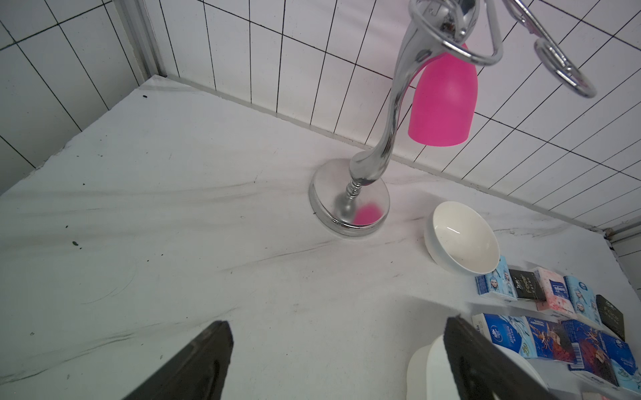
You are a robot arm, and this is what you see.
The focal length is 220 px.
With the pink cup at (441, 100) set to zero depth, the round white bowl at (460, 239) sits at 0.132 m.
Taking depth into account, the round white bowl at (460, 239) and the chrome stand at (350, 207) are 0.208 m apart.
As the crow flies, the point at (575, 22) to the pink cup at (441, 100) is 0.254 m.
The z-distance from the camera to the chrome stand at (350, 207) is 0.371 m.
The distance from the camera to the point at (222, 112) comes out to 0.430 m.
